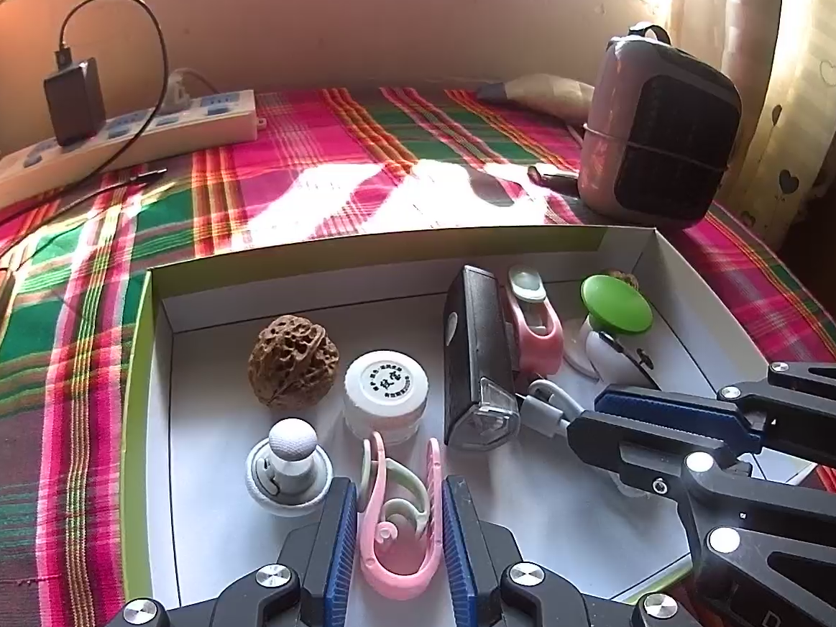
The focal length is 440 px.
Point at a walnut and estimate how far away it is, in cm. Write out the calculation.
Location: (293, 360)
Edge pixels: (279, 410), (307, 318)
Apparent size = √((307 − 279)² + (410 − 318)²) = 96 px
Physical size ≈ 3.1 cm
Depth = focal length × physical size ÷ apparent size = 440 × 3.1 ÷ 96 = 14.2 cm
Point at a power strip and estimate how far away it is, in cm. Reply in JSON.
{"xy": [166, 134], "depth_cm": 26.4}
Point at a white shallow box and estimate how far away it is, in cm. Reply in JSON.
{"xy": [158, 392], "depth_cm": 13.6}
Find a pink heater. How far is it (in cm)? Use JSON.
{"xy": [660, 126], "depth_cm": 20.6}
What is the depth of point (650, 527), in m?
0.135
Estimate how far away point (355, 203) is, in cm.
24.2
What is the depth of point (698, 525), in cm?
8.2
